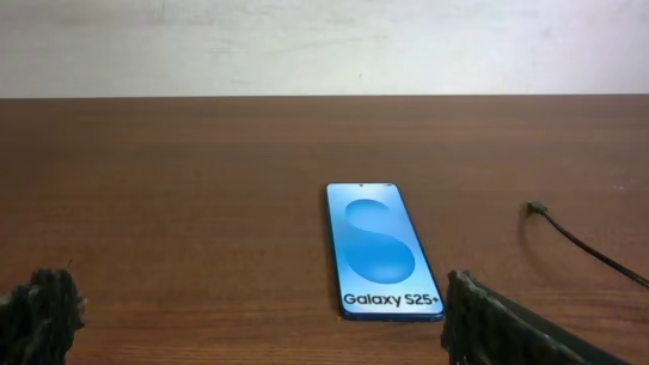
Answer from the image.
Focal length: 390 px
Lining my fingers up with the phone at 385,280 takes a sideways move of 9.1 centimetres to the right.
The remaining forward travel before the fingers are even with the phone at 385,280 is 15.7 centimetres.
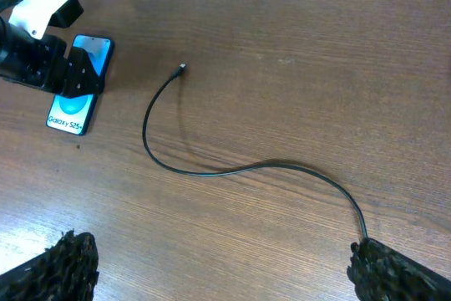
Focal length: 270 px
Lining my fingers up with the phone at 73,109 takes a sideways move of 24.4 centimetres to the left.
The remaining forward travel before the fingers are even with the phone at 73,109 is 33.2 centimetres.
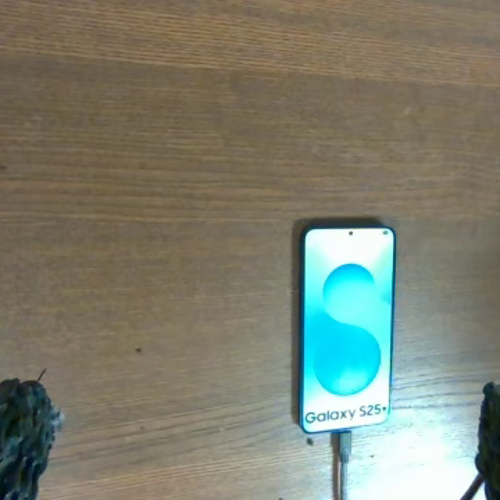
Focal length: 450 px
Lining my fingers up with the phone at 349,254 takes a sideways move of 5.6 centimetres to the right.
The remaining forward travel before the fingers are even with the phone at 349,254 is 23.1 centimetres.
